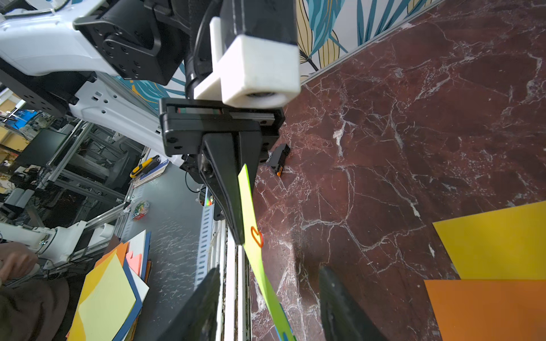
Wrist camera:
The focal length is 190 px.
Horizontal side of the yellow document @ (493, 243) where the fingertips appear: left
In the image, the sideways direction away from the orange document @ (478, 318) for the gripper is left.
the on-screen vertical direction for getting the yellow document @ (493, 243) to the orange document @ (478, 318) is down
